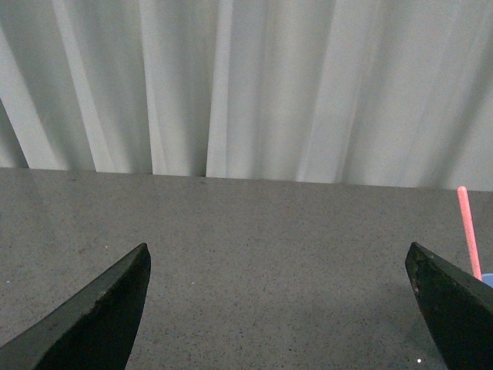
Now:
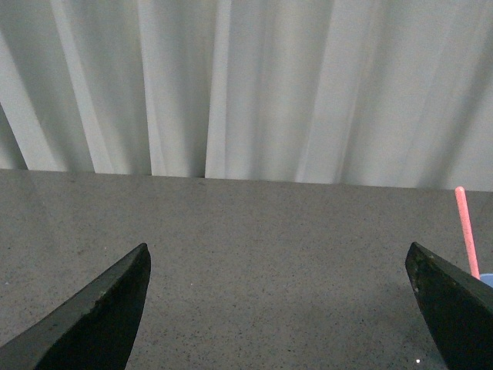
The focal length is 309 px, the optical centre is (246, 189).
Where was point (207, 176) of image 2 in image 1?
[208, 175]
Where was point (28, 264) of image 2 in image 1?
[30, 263]
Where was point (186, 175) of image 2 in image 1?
[187, 174]
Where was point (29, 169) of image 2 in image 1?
[30, 167]
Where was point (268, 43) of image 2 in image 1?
[269, 42]
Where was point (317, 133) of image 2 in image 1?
[318, 133]
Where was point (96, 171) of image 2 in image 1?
[97, 170]
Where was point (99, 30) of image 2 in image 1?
[101, 29]
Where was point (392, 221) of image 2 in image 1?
[393, 221]
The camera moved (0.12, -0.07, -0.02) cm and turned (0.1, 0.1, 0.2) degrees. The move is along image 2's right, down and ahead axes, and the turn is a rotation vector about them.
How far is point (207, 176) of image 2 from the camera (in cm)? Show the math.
Same point in image 1: (208, 175)
Lens distortion: small
Corrected for the turn = (208, 175) rotated by (-0.1, -0.1, -0.2) degrees = (207, 176)
Disparity in x = 207 - 207 = 0 px, too small to triangulate
Depth ≈ 71.4 cm
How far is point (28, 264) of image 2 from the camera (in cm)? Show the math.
Same point in image 1: (30, 263)
Lens distortion: small
Corrected for the turn = (30, 263) rotated by (-0.1, -0.1, -0.2) degrees = (29, 264)
Disparity in x = 29 - 28 = 1 px, too small to triangulate
Depth ≈ 46.5 cm
